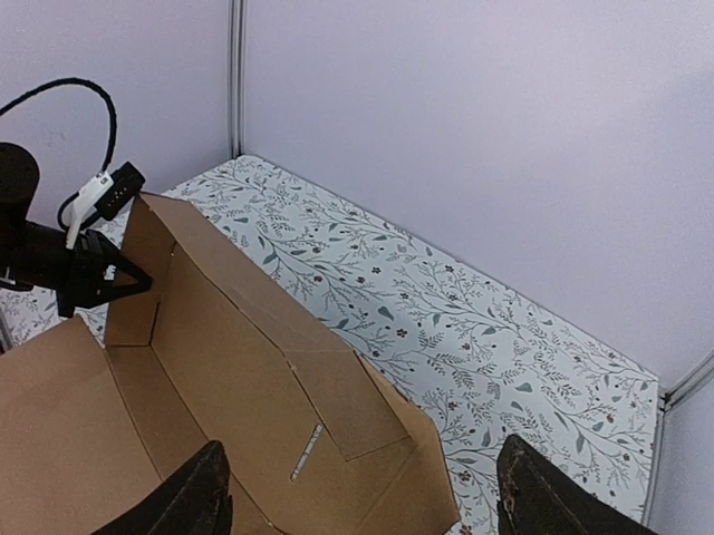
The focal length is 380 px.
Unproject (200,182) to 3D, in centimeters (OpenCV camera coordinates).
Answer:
(-37.2, -19.5, 82.8)

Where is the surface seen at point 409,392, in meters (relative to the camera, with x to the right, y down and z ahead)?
(0.072, 0.180, 0.514)

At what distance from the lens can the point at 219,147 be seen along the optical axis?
92.4 centimetres

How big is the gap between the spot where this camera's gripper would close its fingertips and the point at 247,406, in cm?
23.0

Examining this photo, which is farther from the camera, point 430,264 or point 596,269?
point 430,264

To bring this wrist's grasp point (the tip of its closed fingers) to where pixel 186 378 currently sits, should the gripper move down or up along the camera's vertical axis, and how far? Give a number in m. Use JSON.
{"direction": "down", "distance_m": 0.061}

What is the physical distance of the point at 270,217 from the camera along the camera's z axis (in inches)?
29.89

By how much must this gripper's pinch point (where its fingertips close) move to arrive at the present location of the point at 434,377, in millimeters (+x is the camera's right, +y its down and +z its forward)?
(110, 112, 444)

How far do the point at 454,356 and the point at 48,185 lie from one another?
82.0 cm

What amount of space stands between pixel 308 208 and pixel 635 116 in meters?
0.641

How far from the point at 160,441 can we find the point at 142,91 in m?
0.695

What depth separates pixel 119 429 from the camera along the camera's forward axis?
284 millimetres

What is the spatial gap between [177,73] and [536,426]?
0.960m

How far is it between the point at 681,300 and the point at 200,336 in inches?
28.44

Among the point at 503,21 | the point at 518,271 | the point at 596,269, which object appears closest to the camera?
the point at 503,21

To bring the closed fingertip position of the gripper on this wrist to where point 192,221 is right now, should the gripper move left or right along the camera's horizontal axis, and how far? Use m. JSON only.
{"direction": "left", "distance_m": 0.149}

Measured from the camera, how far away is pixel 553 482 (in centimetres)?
6.5

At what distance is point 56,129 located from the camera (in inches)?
20.91

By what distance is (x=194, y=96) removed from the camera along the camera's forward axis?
775mm

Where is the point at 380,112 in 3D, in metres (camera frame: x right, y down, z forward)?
(0.042, -0.289, 0.678)

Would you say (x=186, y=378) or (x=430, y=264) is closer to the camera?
(x=186, y=378)

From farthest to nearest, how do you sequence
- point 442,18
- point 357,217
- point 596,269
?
point 357,217
point 596,269
point 442,18

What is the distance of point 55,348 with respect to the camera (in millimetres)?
319

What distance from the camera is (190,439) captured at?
30.9 centimetres

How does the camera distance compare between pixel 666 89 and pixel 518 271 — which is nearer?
pixel 666 89

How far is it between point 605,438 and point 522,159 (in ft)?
1.558

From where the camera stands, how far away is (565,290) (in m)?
0.633
